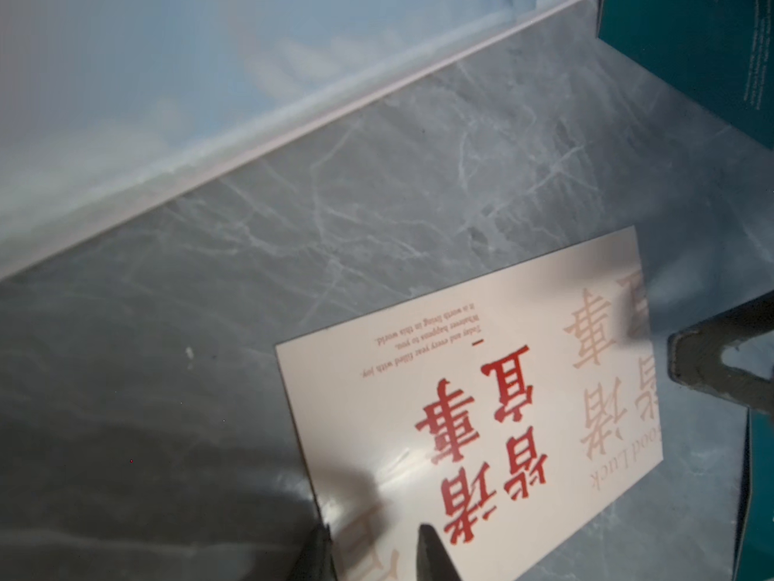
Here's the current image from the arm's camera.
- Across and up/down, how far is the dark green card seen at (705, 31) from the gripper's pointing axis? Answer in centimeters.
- 13.9 cm to the right, then 11.6 cm up
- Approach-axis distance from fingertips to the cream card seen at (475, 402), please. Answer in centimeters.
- Around 3.3 cm
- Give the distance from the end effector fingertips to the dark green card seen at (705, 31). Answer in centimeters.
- Around 22.8 cm
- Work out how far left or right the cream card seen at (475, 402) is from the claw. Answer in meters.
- 0.030 m to the right
